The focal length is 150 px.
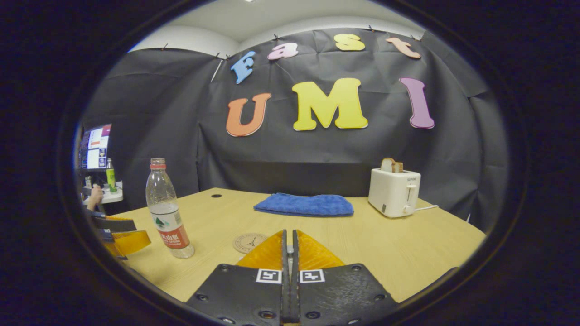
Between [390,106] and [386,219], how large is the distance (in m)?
0.545

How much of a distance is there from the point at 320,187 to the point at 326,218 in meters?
0.247

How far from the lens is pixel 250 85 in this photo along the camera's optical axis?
82.9 cm

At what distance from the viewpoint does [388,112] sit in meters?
0.504

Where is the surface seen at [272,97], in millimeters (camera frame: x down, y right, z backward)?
(-462, -118, -756)

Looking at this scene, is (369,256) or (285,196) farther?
(285,196)

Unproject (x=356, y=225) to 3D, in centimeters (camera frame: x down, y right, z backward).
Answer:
(20.0, 19.0, -36.7)

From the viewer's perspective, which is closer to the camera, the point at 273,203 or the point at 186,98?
the point at 273,203

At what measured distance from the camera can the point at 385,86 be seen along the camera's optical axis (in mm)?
488

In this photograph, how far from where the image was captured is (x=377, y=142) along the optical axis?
54.7cm

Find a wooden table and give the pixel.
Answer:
[408,244]

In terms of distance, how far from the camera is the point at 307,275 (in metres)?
0.062

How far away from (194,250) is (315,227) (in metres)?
0.331

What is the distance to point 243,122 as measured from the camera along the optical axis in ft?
2.710

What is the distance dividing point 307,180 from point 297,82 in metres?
0.623

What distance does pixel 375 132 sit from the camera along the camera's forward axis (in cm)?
54.6

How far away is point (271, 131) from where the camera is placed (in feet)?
2.455

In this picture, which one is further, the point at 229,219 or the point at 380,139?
the point at 380,139

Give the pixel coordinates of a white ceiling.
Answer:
[253, 18]
